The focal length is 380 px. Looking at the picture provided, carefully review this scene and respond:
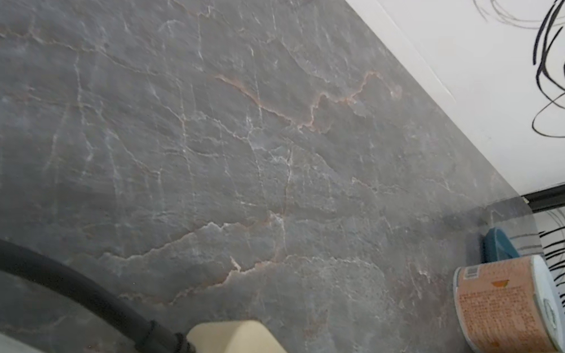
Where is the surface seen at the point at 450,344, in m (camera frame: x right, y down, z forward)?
(0.132, 0.125, 0.310)

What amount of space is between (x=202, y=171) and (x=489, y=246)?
0.387 m

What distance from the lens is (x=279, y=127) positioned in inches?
8.87

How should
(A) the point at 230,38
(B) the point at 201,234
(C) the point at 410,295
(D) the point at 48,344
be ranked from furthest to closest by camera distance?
(C) the point at 410,295 > (A) the point at 230,38 > (B) the point at 201,234 > (D) the point at 48,344

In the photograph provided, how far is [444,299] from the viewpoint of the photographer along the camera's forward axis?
1.064ft

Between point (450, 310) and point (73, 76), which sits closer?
point (73, 76)

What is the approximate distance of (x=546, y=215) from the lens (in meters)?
0.768

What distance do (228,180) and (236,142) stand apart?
21mm

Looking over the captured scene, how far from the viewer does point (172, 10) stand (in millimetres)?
186

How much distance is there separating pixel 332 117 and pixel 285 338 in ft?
0.500

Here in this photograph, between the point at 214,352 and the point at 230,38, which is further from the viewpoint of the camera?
the point at 230,38

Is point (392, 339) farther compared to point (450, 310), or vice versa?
point (450, 310)

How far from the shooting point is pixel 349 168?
0.273m

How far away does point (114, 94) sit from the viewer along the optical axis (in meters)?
0.147

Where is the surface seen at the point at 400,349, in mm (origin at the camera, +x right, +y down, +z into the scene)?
(75, 106, 251)

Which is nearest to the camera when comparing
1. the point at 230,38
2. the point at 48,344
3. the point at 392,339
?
the point at 48,344

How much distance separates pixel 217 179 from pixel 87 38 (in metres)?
0.077

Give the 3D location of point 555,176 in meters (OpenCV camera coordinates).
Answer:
(0.481, 0.000, 0.714)

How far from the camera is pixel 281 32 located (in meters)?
0.259

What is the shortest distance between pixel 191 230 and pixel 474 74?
474mm

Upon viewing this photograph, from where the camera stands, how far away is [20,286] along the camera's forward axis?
10.4cm

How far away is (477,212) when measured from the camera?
0.473m

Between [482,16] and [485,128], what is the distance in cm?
20.6
